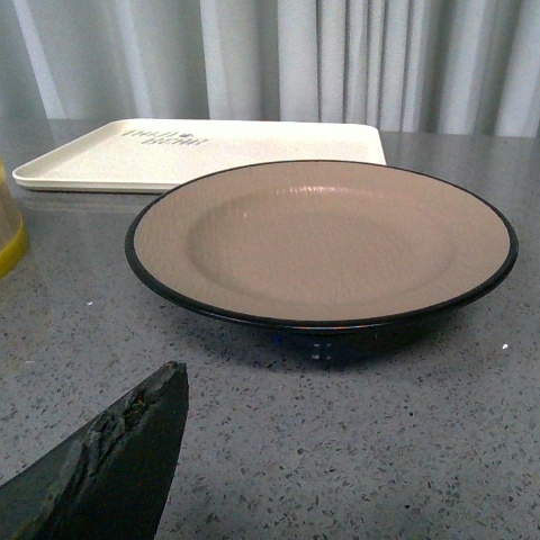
Prompt: how far left-right is the tan plate at (304, 246) relative to the hand
Response: Roughly 2.1 centimeters left for the tan plate at (304, 246).

Prompt: How far does the camera sit from the tan plate at (304, 246)?
Response: Its depth is about 30.0 centimeters.

